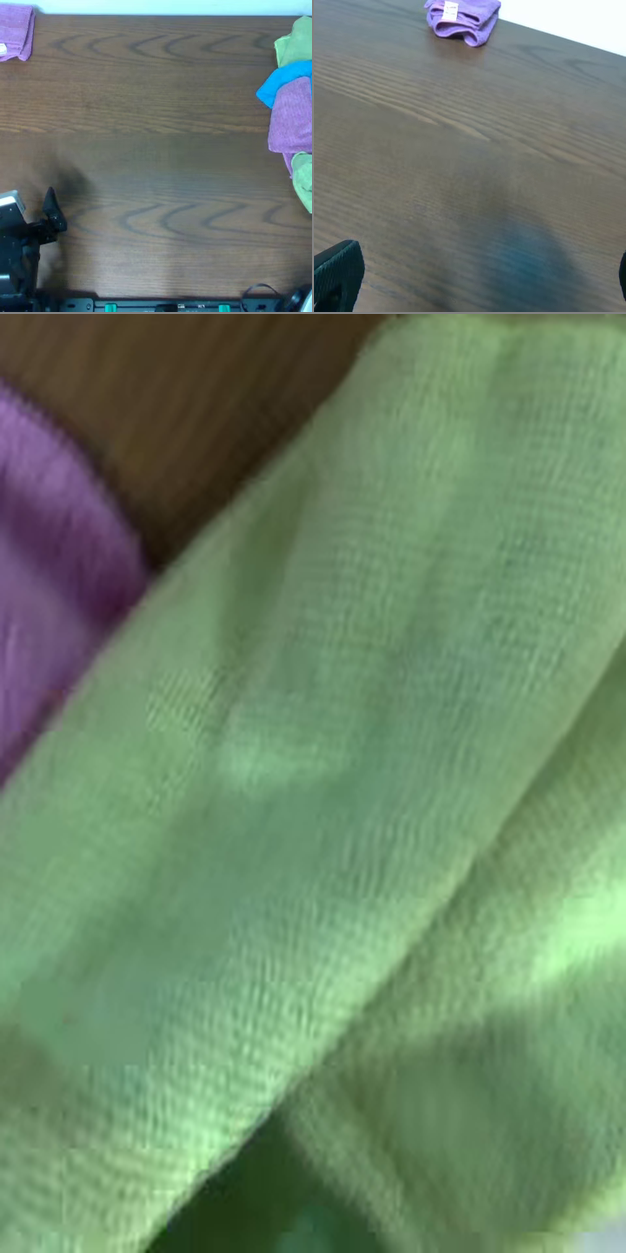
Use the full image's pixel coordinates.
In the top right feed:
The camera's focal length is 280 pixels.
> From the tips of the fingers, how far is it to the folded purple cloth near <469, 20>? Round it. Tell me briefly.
16 in, roughly.
